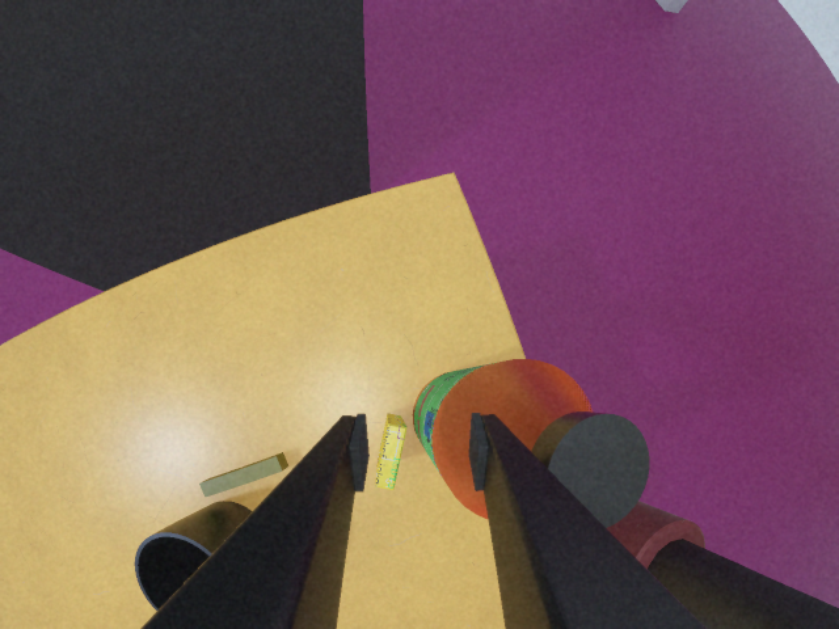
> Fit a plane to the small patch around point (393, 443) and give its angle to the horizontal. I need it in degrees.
approximately 0 degrees
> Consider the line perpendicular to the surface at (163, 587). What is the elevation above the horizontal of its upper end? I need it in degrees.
approximately 2 degrees
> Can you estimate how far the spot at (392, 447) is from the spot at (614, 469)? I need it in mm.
approximately 130 mm
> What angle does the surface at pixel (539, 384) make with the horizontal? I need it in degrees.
approximately 64 degrees
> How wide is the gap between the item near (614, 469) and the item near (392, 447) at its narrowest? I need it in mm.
approximately 8 mm
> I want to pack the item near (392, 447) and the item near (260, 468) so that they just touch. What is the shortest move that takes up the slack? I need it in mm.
approximately 64 mm
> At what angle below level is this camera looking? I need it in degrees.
approximately 79 degrees
